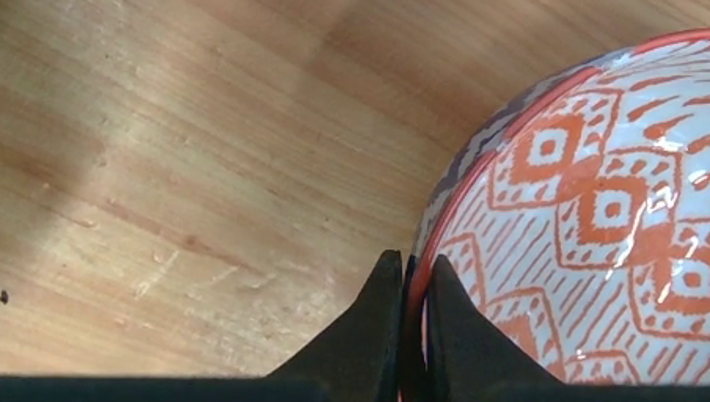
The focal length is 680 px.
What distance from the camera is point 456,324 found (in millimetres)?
101

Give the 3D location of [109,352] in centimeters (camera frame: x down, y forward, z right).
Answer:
(3.6, 16.8, -5.8)

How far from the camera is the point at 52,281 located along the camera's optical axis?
0.526 ft

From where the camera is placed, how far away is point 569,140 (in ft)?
0.532

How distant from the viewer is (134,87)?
0.152m

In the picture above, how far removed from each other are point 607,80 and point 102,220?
0.118 m

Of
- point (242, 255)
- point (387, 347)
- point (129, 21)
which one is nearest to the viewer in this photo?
point (387, 347)

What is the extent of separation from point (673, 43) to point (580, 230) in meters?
0.064

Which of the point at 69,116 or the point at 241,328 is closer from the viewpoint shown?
the point at 69,116

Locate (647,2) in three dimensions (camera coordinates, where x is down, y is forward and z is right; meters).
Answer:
(-0.053, 0.174, 0.079)

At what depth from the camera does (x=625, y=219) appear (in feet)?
0.574

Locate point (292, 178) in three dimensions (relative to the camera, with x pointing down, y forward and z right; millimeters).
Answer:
(-6, 166, -15)

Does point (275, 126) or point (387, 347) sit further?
point (275, 126)

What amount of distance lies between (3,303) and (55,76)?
5.3 centimetres

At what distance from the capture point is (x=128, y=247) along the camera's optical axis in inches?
6.37

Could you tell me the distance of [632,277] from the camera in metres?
0.177

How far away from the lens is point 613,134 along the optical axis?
16.2 centimetres

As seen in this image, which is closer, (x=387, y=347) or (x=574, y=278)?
(x=387, y=347)

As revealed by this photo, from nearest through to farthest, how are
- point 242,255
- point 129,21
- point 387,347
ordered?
point 387,347
point 129,21
point 242,255

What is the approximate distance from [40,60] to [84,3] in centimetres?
1.5

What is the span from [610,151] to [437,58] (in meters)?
0.049

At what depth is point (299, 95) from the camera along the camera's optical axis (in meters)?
0.161
